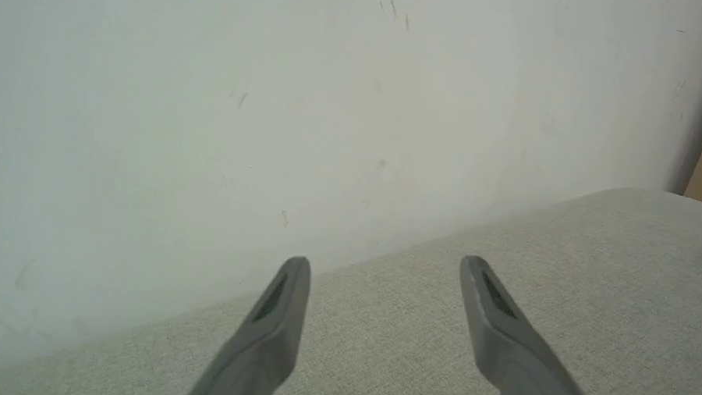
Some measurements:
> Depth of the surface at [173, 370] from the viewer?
About 21.4 centimetres from the camera.
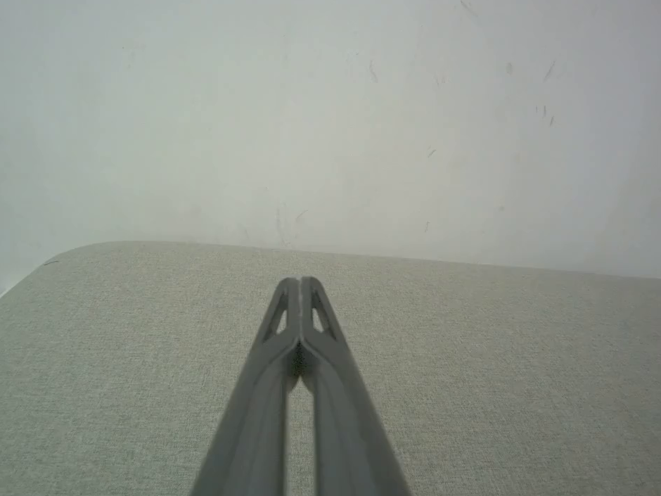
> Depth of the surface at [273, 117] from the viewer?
About 57.6 centimetres from the camera.
